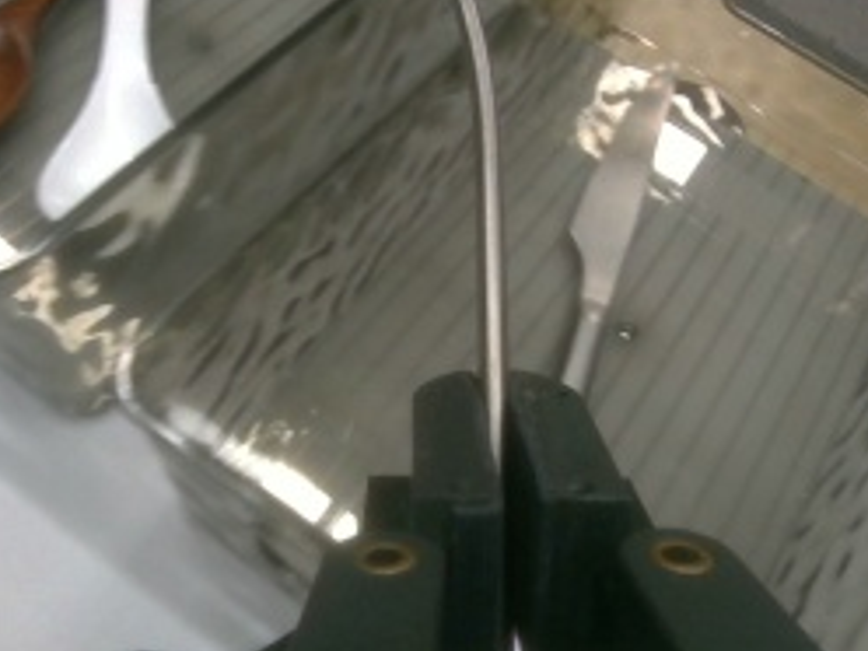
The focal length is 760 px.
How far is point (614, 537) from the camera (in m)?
0.076
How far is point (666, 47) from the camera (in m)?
0.303
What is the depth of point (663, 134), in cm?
28.6
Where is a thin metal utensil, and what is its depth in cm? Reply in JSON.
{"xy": [607, 218], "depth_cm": 26.3}
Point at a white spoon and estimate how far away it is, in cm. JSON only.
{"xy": [120, 124], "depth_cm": 23.2}
